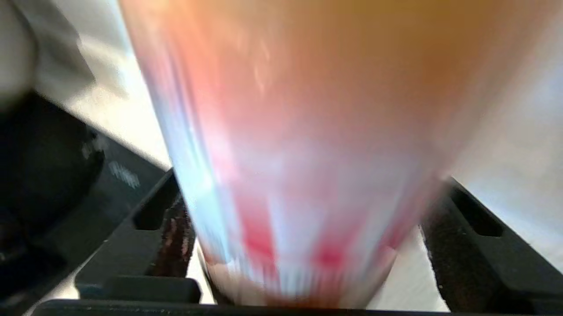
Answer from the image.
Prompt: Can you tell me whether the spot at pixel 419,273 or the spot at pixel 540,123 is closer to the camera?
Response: I'd say the spot at pixel 540,123.

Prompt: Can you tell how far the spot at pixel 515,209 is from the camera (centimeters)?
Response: The spot at pixel 515,209 sits about 20.2 centimetres away.

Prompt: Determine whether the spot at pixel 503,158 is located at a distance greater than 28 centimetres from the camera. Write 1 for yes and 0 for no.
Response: 0

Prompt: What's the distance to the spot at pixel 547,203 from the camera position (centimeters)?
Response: It's roughly 19.1 centimetres from the lens.

